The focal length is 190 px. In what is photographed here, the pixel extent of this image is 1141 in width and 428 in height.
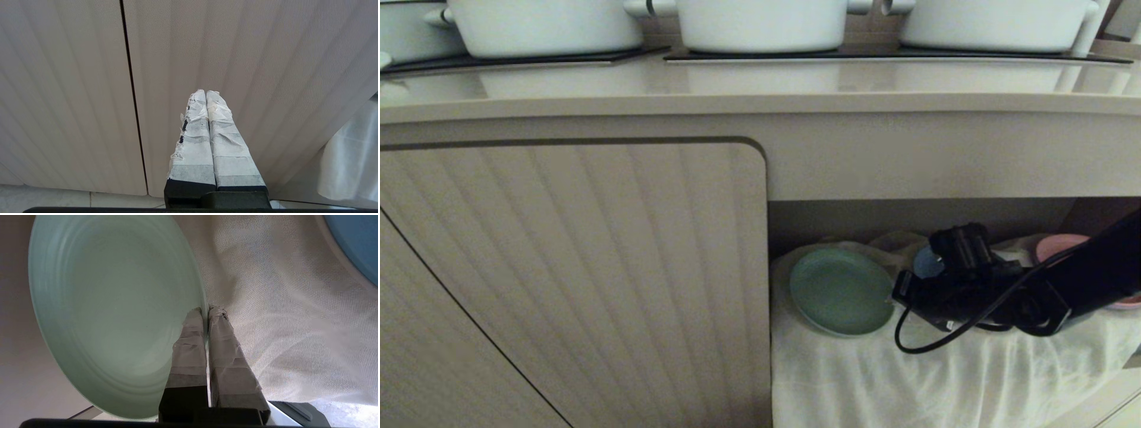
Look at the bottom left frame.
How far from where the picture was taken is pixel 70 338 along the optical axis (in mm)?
210

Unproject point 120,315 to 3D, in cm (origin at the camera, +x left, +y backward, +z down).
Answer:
(7.2, -19.5, -0.7)

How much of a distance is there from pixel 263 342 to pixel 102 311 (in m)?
0.162

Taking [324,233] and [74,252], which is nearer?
[324,233]

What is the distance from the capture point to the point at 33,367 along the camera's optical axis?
0.743 ft

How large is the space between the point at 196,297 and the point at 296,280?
0.220 ft

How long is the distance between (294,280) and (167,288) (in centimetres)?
9.6

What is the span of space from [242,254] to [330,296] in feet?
0.189

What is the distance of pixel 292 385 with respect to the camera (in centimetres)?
15.6

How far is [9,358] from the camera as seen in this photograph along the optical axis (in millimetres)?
211

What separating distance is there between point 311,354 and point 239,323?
55mm

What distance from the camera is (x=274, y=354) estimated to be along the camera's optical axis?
145mm

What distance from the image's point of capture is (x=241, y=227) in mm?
122

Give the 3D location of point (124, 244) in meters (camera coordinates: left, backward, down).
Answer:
(0.058, -0.166, -0.068)

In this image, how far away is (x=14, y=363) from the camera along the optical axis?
21.3cm

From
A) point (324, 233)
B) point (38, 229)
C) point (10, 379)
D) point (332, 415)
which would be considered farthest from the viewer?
point (332, 415)

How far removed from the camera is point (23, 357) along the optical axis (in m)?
0.221

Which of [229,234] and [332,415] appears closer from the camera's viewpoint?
[229,234]

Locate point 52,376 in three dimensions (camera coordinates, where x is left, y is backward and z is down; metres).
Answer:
(0.177, -0.241, 0.068)

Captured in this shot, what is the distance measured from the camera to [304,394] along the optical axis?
158 mm

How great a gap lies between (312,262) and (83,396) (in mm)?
227

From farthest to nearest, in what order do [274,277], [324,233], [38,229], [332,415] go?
[332,415] > [38,229] > [274,277] > [324,233]

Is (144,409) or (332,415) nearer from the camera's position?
(144,409)
